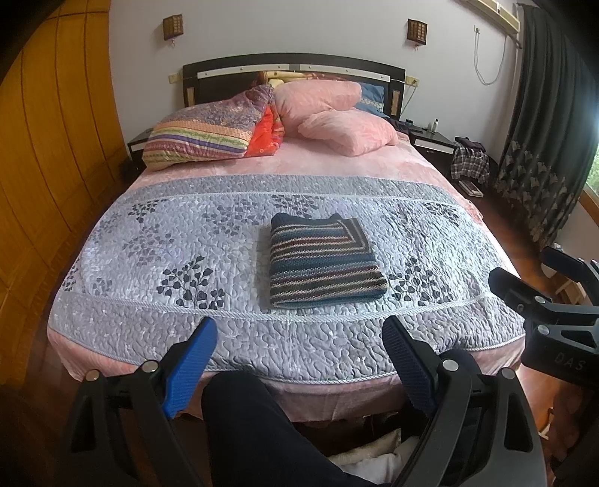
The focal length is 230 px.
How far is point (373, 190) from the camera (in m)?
0.862
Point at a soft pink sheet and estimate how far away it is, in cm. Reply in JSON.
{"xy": [337, 161], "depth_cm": 103.7}
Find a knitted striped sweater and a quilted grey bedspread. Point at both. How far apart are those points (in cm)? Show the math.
Knitted striped sweater: pixel (323, 262), depth ≈ 52.2 cm
Quilted grey bedspread: pixel (187, 232), depth ≈ 64.6 cm
Difference across the image ≈ 41.1 cm
Depth difference = 64.6 - 52.2 = 12.4 cm
Total distance = √(difference across the image² + depth difference²) = √(41.1² + 12.4²) = 42.9 cm
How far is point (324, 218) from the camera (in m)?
0.711
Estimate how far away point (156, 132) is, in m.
0.865
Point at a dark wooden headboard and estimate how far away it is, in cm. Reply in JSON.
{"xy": [292, 65], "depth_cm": 140.6}
